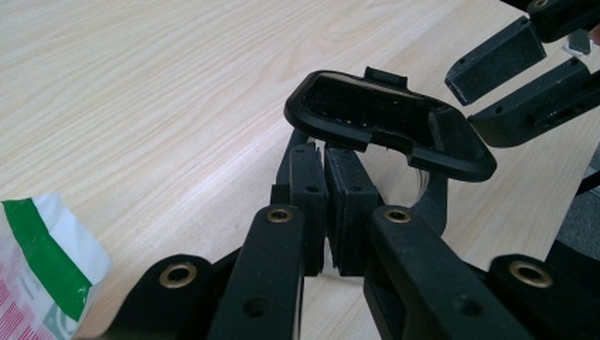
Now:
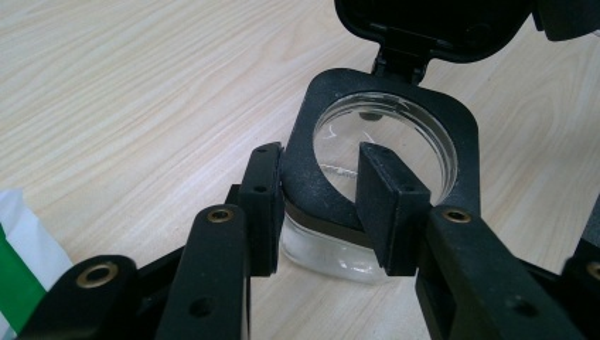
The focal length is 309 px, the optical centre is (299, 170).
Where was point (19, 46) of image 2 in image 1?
[44, 67]
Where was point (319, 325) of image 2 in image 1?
[312, 319]
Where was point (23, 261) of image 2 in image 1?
[64, 251]
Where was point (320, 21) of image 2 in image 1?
[316, 43]
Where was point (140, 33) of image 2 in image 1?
[152, 55]
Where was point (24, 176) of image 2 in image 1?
[49, 184]
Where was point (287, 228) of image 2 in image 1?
hidden
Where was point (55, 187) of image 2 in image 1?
[76, 195]
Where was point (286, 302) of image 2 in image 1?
hidden
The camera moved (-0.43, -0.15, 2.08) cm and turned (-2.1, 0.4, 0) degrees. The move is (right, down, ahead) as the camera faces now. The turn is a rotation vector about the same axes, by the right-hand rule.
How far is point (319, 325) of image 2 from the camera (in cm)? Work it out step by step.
In image 1: (312, 319)
Lens distortion: small
With the camera's turn undone = (312, 319) rotated by (2.1, -0.4, 0) degrees = (310, 305)
Shift in y = 305 − 325 = -20 px
Pixels from centre = 305 − 170 = 135 px
Depth = (focal length × move down − pixels from centre × move ahead) / shift = (309 × (-0.15) − 135 × 2.08) / (-20) = (-46.35 − 280.8) / (-20) = -327.15 / (-20) = 16.4 cm
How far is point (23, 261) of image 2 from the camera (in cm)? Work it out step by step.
In image 1: (64, 251)
Lens distortion: small
With the camera's turn undone = (64, 251) rotated by (2.1, -0.4, 0) degrees = (63, 239)
Shift in x = 63 − 23 = 40 px
Pixels from centre = 63 − 299 = -236 px
Depth = (focal length × move right − pixels from centre × move ahead) / shift = (309 × (-0.43) − (-236) × 2.08) / 40 = (-132.87 − (-490.88)) / 40 = 358.01 / 40 = 9.0 cm
